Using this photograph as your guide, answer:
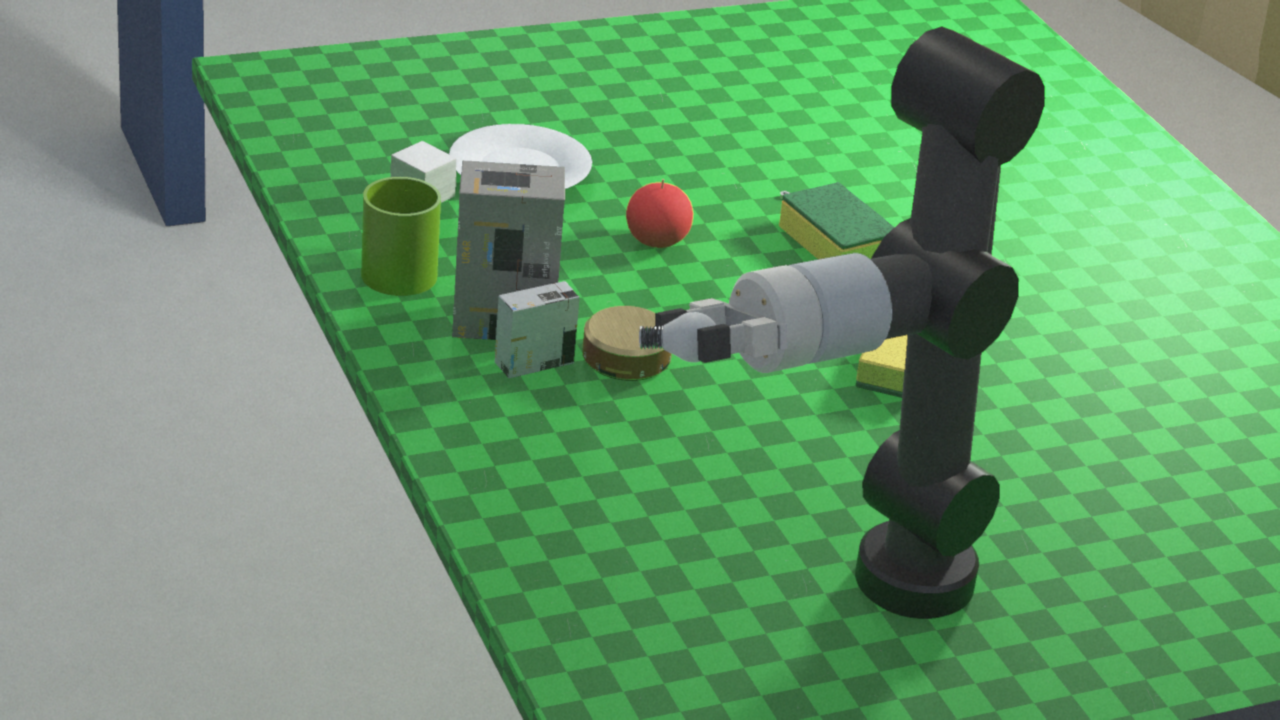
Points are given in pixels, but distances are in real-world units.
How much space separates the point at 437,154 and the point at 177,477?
4.171 feet

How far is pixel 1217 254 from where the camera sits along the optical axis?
2713 millimetres

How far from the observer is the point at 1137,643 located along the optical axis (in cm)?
215.1

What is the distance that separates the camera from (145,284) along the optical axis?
13.797 ft

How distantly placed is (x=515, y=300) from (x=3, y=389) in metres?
1.77

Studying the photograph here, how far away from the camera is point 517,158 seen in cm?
275.1

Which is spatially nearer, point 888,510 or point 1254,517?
point 888,510

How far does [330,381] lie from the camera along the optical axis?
4.02 meters

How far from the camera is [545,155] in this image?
9.059 feet

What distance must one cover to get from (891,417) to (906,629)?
1.028ft

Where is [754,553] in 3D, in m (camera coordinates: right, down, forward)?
(0.099, 0.167, 2.211)

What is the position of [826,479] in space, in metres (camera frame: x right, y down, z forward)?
(0.168, 0.108, 2.311)

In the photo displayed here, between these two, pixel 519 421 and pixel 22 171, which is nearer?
pixel 519 421

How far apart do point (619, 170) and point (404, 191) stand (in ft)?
1.03

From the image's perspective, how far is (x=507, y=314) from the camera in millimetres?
2374

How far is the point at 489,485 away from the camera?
2.26 m

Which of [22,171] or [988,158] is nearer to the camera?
[988,158]
